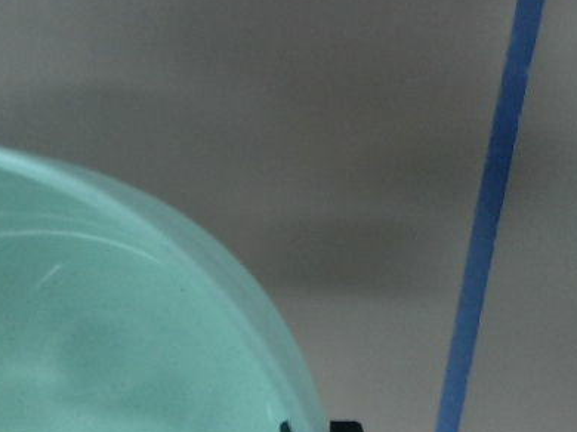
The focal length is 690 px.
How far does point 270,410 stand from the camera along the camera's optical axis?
0.159 metres

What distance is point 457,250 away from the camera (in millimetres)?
272

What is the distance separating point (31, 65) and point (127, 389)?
15.5cm

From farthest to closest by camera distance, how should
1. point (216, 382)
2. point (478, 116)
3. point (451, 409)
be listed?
point (451, 409) → point (478, 116) → point (216, 382)

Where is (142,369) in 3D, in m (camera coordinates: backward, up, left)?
(-0.177, -0.040, 0.038)

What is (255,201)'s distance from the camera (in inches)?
10.91

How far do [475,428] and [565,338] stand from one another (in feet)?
0.172

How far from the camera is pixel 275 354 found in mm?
149

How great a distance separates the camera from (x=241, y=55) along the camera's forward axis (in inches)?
10.42

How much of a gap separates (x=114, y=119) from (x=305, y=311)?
0.111 m

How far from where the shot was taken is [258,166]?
27.4 centimetres

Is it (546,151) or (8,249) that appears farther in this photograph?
(546,151)

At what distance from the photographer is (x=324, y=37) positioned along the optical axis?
0.854 feet

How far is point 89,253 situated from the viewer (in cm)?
17.4

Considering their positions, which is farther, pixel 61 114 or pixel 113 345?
pixel 61 114

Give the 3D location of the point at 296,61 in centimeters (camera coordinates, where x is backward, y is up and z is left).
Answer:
(-26.3, 5.9, -0.3)

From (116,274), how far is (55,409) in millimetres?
40

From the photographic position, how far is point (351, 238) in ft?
0.906

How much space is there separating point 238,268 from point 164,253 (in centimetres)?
2.1

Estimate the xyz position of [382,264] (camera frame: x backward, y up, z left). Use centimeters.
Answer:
(-27.7, -1.9, -3.8)

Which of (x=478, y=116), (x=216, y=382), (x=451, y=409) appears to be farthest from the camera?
(x=451, y=409)

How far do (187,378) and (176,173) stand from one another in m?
0.121
